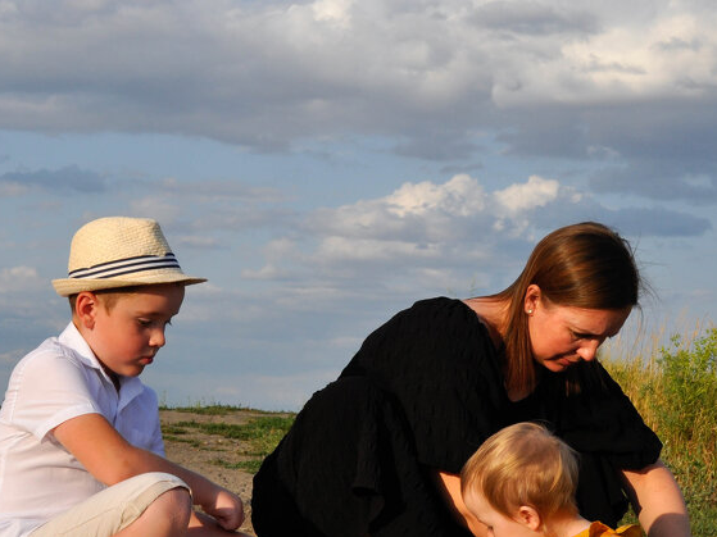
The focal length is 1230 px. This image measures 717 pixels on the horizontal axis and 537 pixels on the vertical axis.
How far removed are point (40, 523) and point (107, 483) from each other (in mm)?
264

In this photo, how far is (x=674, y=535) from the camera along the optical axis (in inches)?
169

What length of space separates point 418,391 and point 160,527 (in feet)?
3.56

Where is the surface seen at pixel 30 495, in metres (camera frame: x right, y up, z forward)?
(-1.00, -0.69, 3.81)

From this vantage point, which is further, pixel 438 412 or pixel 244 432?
pixel 244 432

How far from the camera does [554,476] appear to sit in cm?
365

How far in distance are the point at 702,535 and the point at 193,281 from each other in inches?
192

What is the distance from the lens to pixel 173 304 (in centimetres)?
384

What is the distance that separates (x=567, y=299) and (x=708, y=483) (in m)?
5.57

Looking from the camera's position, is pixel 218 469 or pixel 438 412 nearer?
pixel 438 412

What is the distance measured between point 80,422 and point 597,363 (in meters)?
1.97

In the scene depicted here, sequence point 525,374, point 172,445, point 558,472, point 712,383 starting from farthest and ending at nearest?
point 172,445
point 712,383
point 525,374
point 558,472

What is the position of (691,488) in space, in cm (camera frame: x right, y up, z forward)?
(244, -162, 887)

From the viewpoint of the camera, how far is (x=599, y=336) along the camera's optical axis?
4.11 meters

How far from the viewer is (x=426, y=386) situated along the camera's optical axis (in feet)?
13.7

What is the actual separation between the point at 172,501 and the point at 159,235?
2.84 feet

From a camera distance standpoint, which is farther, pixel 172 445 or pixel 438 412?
pixel 172 445

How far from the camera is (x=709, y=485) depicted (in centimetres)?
899

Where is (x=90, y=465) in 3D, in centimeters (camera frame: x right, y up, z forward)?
(-77, -57, 362)

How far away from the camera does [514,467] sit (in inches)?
144

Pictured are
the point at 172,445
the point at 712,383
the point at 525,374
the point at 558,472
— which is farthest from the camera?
the point at 172,445

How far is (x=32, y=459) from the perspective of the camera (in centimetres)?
381

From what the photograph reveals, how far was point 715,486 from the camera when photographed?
8992 millimetres
